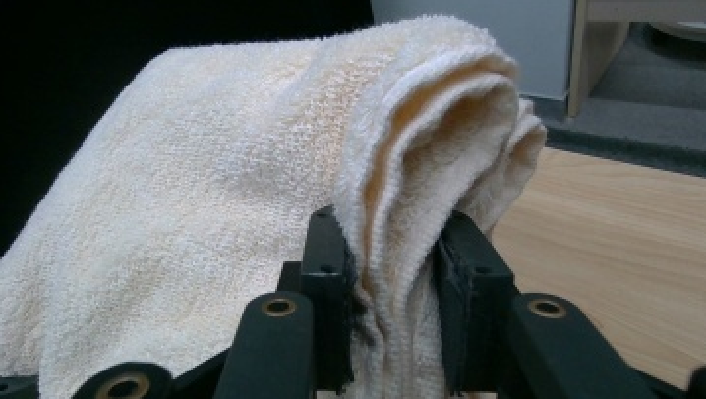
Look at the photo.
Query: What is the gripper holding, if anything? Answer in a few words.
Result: A folded cream towel
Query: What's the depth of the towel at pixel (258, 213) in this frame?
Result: 4.4 in
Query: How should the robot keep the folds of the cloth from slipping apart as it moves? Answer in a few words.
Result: Grip all layers firmly, move slowly
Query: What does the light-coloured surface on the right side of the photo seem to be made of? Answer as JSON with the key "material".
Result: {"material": "wood"}
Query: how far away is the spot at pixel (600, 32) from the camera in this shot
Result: 54.0 in
